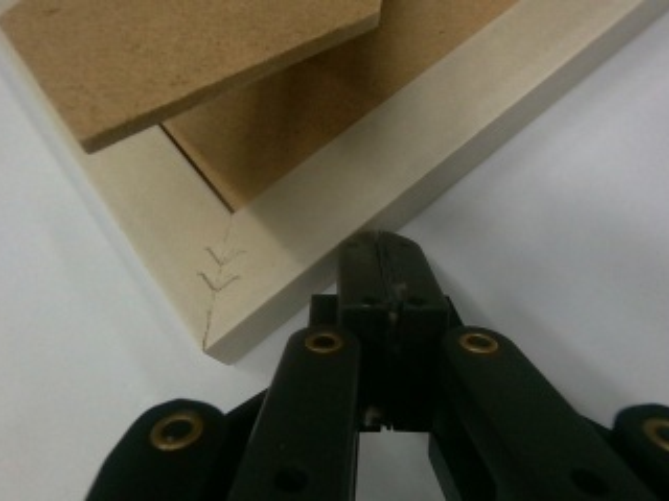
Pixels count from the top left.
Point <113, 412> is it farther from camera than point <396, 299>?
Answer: yes
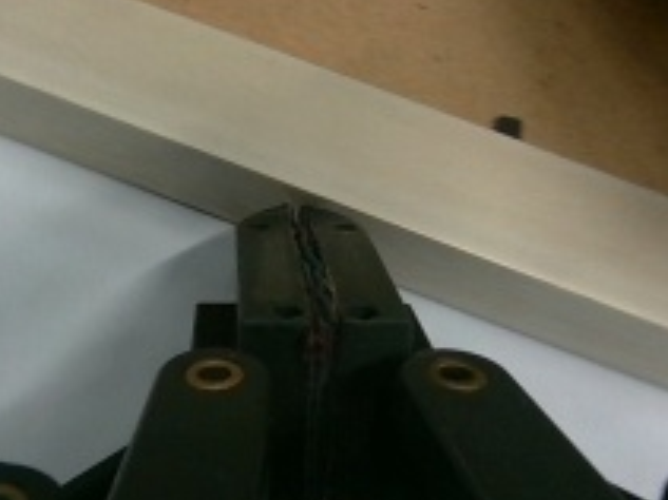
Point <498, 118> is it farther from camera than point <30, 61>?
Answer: yes
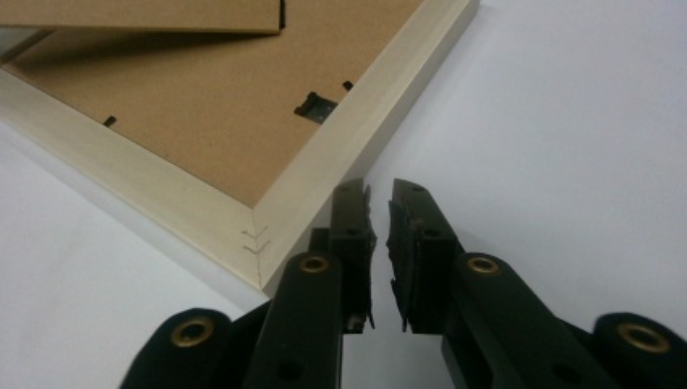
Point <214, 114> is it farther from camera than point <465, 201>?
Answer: yes
